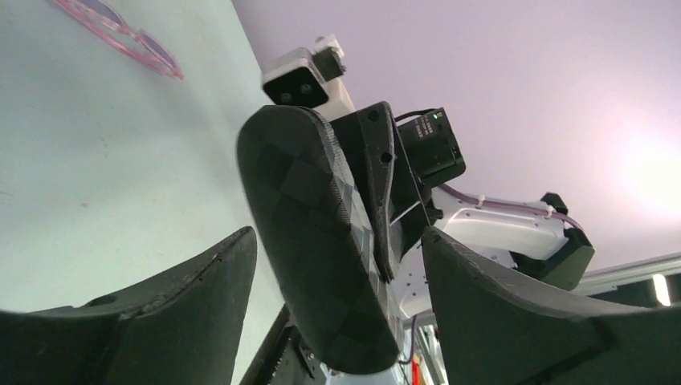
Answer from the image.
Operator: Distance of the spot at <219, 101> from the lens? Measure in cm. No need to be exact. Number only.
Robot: 55
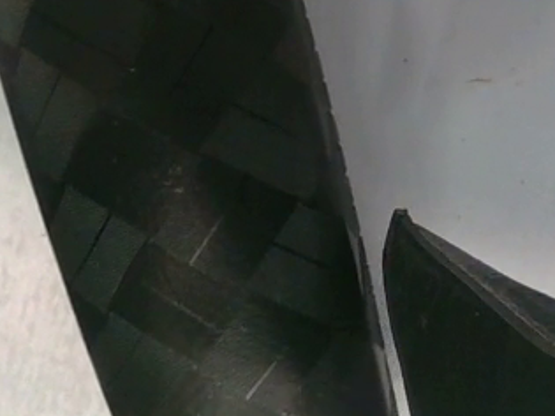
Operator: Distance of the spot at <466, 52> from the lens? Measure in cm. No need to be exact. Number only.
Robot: 17
